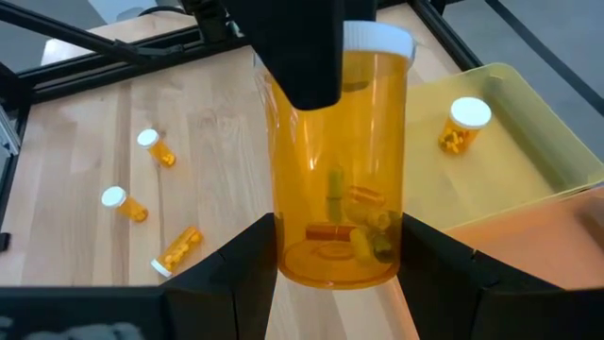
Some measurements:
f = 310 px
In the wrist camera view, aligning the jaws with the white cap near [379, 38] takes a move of 0.9 centimeters to the right and 6.0 centimeters up.
